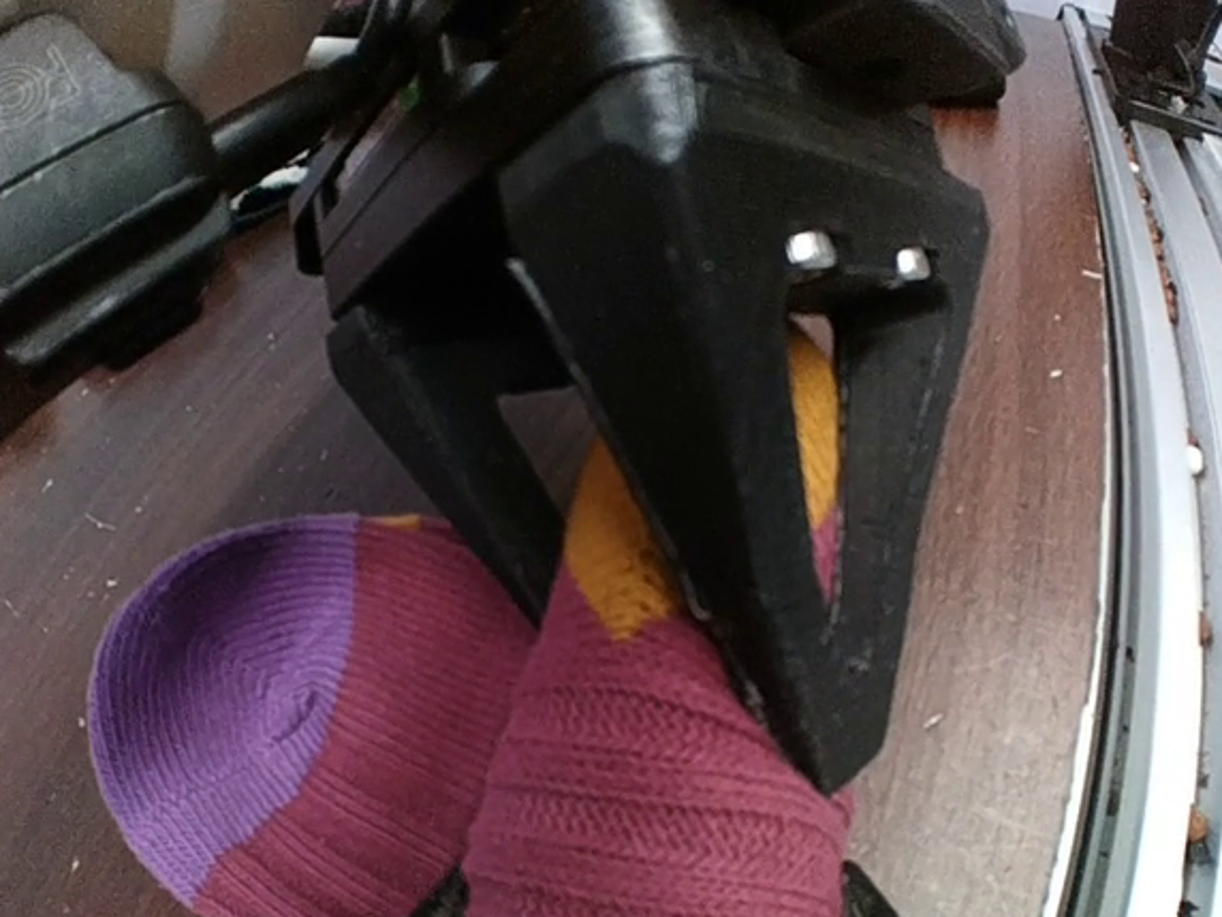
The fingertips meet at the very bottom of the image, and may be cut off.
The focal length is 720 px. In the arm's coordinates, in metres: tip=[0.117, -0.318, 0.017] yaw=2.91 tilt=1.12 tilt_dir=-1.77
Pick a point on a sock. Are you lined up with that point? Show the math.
Sock: at (652, 866)
Where the gripper would land if lowered straight down: (651, 896)
Error right in the picture ≈ 0.004 m
Error up in the picture ≈ -0.003 m
Picture right, in the arm's axes = (cos(yaw), sin(yaw)) = (cos(2.91), sin(2.91)) = (-0.973, 0.230)
Picture up, in the arm's axes = (-sin(yaw), cos(yaw)) = (-0.230, -0.973)
Move = error right × picture right + error up × picture up = 0.004 × (-0.973, 0.230) + (-0.003) × (-0.230, -0.973) = (-0.003, 0.004) m
Target = tip + move = (0.117, -0.318) + (-0.003, 0.004) = (0.114, -0.314) m
Length of the move = √((-0.003)² + 0.004²) = 0.005 m
Lined up (within 0.02 m)? 0.005 < 0.02, so yes
